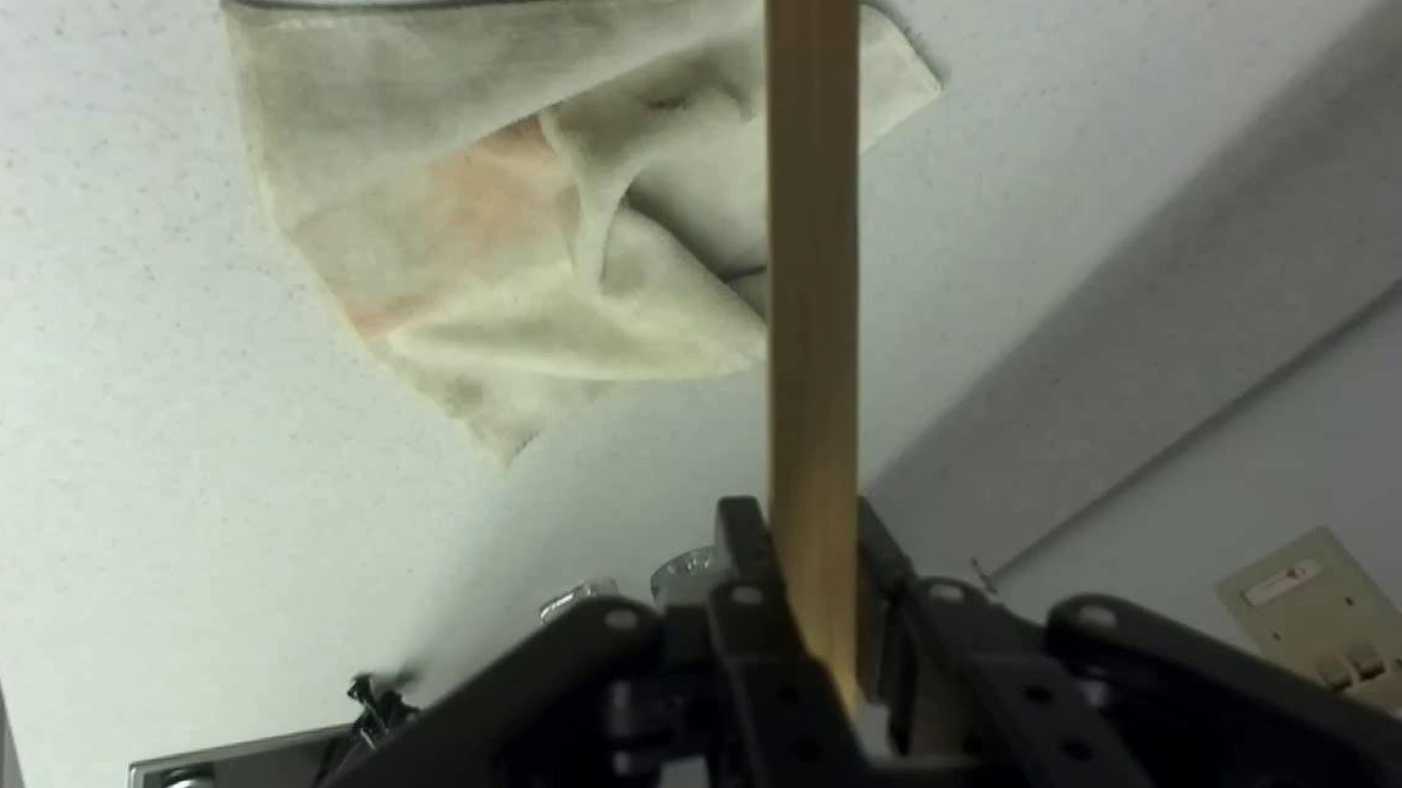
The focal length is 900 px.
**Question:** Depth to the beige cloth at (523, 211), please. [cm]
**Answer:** 36.4 cm

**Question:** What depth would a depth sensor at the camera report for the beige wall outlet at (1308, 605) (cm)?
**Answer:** 50.1 cm

